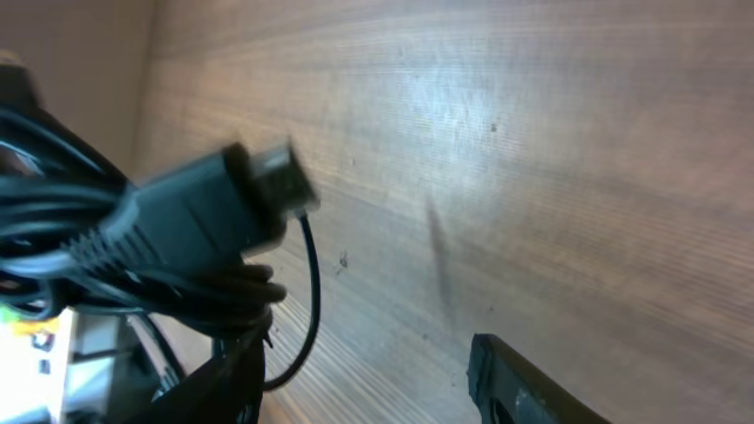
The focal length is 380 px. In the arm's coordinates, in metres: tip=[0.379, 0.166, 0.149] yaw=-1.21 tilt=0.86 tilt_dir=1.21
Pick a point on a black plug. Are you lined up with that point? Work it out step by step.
Black plug: pixel (202, 218)
Going straight down, the gripper lands at: (559, 295)
Gap right in the picture ≈ -0.047 m
Gap up in the picture ≈ 0.034 m
Picture right, in the arm's axes = (cos(yaw), sin(yaw)) = (cos(-1.21), sin(-1.21)) = (0.353, -0.936)
Picture up, in the arm's axes = (-sin(yaw), cos(yaw)) = (0.936, 0.353)
Move = gap right * picture right + gap up * picture up = -0.047 * (0.353, -0.936) + 0.034 * (0.936, 0.353) = (0.015, 0.056) m
Target = tip + move = (0.379, 0.166) + (0.015, 0.056) = (0.394, 0.222) m
Distance to move = sqrt(0.015^2 + 0.056^2) = 0.058 m
Lined up (within 0.02 m)? 0.058 >= 0.02, so no
